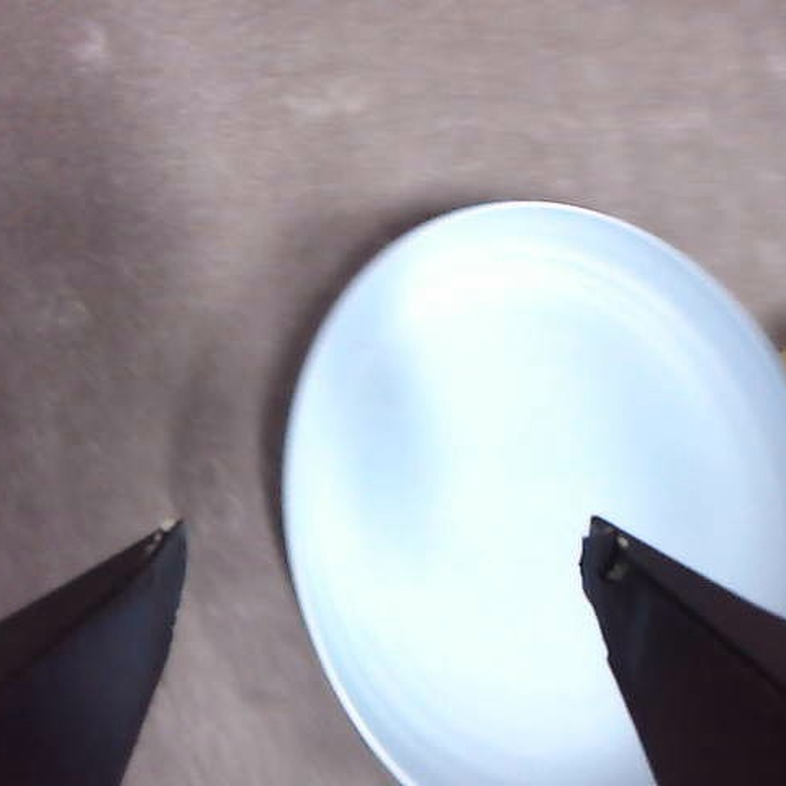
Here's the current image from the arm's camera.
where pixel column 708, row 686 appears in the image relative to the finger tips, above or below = below
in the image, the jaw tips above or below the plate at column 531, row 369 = below
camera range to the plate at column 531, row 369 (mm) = 267
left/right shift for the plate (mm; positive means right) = 51
